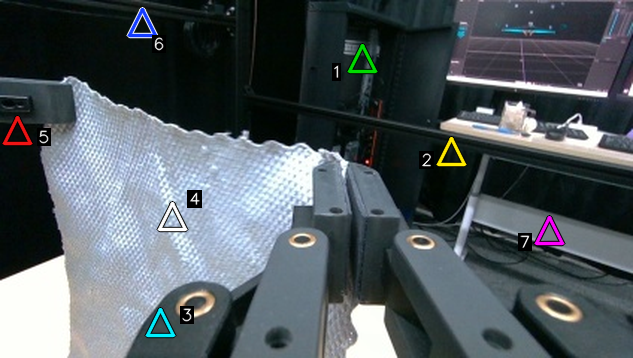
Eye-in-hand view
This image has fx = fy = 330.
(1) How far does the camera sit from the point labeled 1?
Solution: 6.6 feet.
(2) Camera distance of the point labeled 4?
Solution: Approximately 0.6 feet.
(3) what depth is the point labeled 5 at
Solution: That's 3.3 feet.
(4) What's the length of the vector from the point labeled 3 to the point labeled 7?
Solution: Looks like 5.5 feet.
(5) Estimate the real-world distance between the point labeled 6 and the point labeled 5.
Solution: Around 1.7 feet.
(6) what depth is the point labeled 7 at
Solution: It's about 4.5 feet away.
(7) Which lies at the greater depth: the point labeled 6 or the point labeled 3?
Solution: The point labeled 6 is more distant.
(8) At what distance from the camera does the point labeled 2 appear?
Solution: Maybe 6.1 feet.
